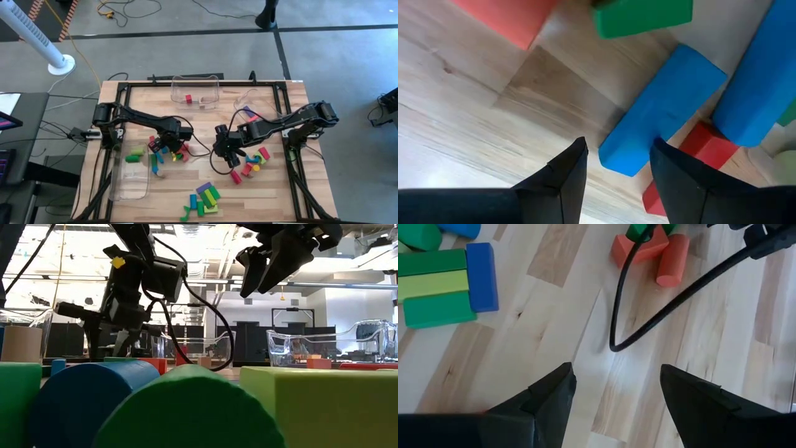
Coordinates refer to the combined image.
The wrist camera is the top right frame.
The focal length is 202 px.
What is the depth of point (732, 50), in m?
0.101
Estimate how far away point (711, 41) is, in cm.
9.7
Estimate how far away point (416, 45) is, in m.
0.083
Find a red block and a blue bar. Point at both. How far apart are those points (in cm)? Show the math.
Red block: at (709, 155), depth ≈ 11.8 cm
Blue bar: at (665, 106), depth ≈ 10.3 cm
Gap across the image ≈ 4.1 cm
Depth gap = 11.8 - 10.3 = 1.5 cm
Straight-line distance = sqrt(gap across the image^2 + depth gap^2) = sqrt(4.1^2 + 1.5^2) = 4.4 cm
